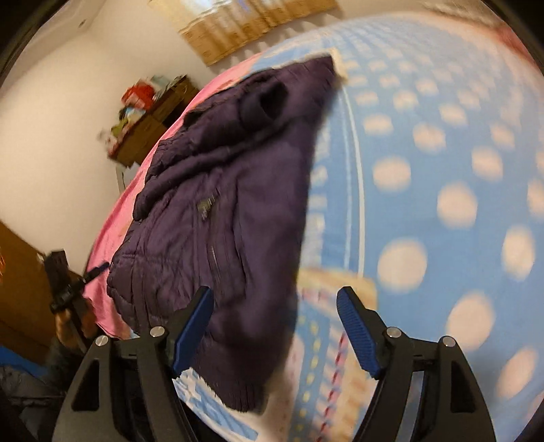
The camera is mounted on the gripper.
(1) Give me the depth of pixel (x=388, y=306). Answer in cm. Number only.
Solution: 12.4
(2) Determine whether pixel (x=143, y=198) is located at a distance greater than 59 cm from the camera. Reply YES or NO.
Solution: NO.
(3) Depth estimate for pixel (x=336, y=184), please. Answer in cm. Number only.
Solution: 19.4
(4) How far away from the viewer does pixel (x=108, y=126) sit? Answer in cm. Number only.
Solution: 152.3
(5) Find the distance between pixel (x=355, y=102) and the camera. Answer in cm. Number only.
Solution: 22.9
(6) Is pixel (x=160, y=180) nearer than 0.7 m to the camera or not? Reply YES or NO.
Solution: YES.
